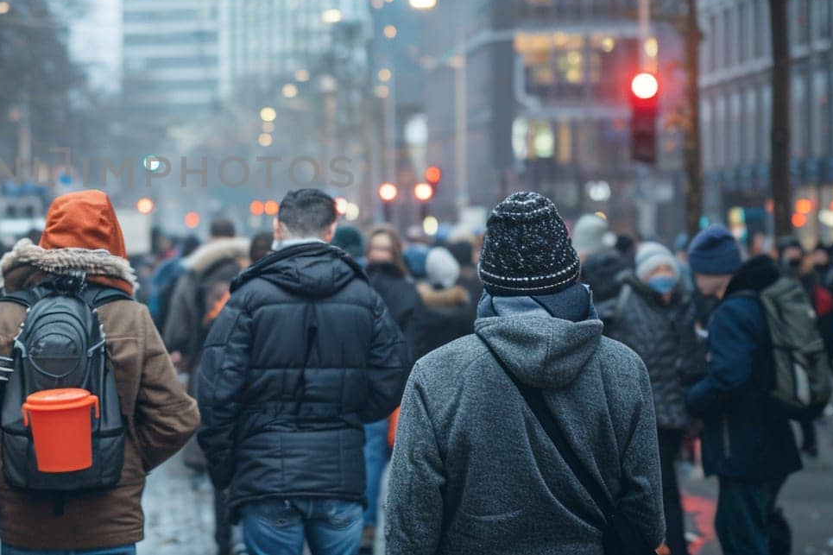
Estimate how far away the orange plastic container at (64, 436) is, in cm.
546.1
